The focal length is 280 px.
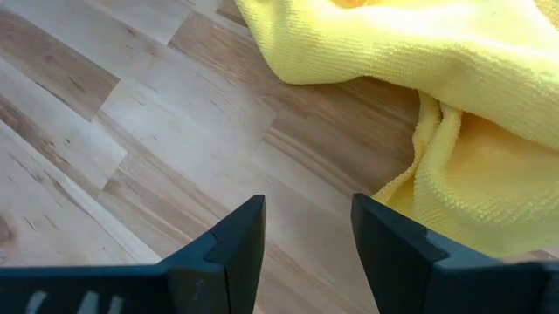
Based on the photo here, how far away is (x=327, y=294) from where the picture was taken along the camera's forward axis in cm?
16.8

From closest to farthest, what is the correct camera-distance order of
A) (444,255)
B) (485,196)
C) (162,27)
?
(444,255) → (485,196) → (162,27)

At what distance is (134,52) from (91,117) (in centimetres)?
6.5

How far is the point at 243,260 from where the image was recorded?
72 mm

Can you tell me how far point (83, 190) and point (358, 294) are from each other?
0.701ft

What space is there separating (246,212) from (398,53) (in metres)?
0.099

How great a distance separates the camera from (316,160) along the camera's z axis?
0.188 m

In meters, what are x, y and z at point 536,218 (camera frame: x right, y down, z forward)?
(0.097, 0.023, 0.108)

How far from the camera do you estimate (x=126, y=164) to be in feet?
0.710

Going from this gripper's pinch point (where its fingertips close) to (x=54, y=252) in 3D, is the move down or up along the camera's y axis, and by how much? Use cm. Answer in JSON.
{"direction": "down", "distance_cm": 5.3}

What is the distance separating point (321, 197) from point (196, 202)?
0.286 ft

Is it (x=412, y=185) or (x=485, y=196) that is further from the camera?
(x=412, y=185)

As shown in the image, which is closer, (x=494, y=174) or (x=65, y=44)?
(x=494, y=174)

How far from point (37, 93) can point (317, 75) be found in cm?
25.6

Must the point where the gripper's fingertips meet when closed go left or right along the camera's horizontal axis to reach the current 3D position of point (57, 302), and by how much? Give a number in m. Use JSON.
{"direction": "left", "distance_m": 0.040}

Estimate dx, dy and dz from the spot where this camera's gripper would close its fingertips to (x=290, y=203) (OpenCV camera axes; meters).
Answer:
(-0.006, 0.011, 0.076)

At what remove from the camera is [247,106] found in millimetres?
208

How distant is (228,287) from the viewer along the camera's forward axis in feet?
0.198

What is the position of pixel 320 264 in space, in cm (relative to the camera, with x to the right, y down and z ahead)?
(2.2, 6.5, 17.2)

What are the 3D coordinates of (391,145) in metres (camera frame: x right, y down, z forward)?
(0.069, -0.008, 0.181)

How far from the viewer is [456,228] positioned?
130mm

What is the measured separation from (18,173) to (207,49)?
18.9cm

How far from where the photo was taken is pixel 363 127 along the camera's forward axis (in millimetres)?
187

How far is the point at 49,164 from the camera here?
23.1 cm

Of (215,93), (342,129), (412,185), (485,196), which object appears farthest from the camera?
(215,93)

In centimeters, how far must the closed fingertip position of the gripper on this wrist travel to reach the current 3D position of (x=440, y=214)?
6.7
